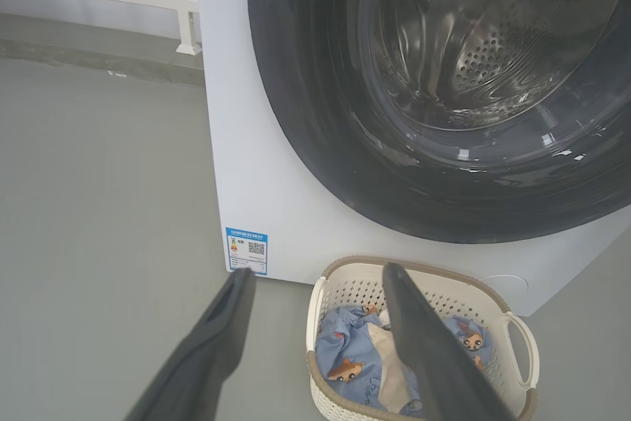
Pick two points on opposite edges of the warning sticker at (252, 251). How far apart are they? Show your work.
Physical size ≈ 6.3 cm
Edges: (227, 248), (266, 254)
Size in the image = √((266 - 227)² + (254 - 248)²) = 39 px
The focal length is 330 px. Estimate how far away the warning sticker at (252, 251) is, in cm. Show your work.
Depth = focal length · physical size / size in the image = 330 · 6.3 / 39 = 53.3 cm
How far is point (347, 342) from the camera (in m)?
0.470
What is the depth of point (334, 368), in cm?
45.1
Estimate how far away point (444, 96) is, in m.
0.383
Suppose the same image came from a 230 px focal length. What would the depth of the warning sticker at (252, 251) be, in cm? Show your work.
Depth = focal length · physical size / size in the image = 230 · 6.3 / 39 = 37.2 cm
